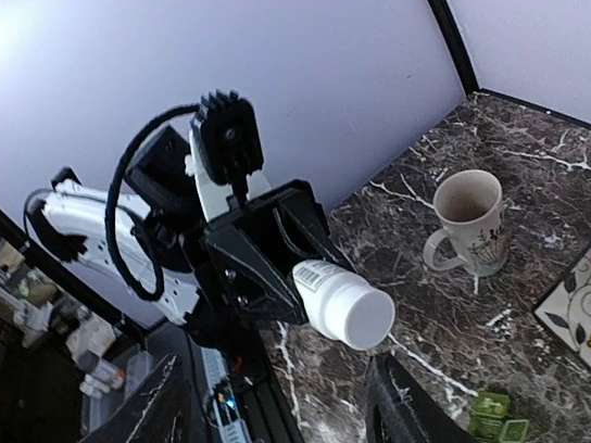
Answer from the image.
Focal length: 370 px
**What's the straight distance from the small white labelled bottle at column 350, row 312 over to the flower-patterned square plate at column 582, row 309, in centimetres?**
41.0 cm

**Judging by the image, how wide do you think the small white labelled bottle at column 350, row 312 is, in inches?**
1.3 in

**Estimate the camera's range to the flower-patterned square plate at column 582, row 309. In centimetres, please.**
33.6 cm

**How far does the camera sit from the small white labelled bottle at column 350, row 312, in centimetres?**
14.9 cm

